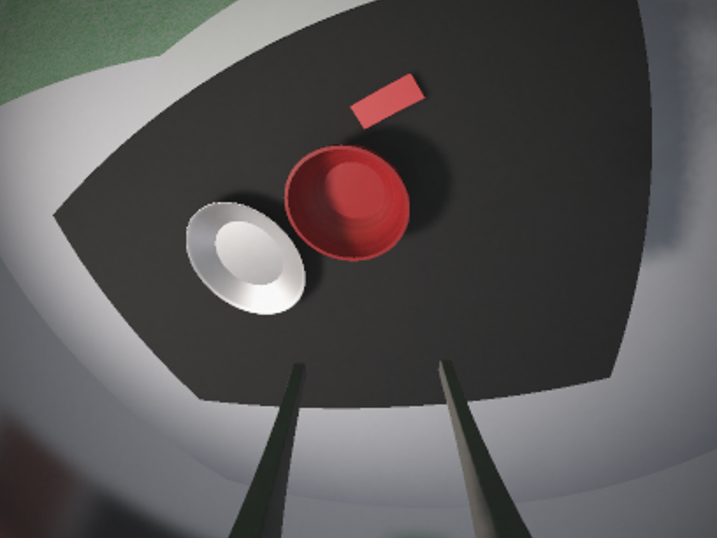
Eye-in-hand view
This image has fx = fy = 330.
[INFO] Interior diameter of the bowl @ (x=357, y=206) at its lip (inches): 4.9
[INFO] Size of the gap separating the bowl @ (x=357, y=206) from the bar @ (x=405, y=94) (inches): 0.9
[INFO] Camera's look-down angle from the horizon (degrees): 51
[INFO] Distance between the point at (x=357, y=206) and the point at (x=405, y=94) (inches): 5.5
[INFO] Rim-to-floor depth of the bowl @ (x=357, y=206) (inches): 1.7
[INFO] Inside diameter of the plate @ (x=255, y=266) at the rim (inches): 7.5
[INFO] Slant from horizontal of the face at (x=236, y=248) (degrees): 0
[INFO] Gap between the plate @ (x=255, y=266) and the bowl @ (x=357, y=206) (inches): 1.4
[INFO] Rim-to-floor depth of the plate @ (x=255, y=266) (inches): 0.9
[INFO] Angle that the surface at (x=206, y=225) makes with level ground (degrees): 29
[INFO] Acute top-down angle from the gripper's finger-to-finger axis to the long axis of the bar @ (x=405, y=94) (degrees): 31
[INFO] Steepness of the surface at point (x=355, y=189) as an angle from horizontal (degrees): 0
